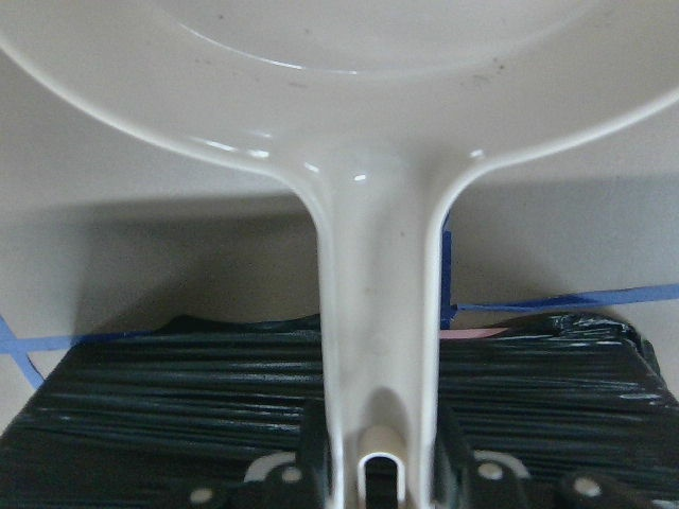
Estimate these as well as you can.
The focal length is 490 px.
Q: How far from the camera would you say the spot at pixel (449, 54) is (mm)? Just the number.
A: 167
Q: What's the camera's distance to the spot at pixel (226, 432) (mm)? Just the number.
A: 204
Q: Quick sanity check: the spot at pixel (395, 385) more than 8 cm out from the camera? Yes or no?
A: Yes.
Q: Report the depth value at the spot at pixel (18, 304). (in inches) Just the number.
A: 10.1
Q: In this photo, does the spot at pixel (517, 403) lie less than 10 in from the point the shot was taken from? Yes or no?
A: Yes.
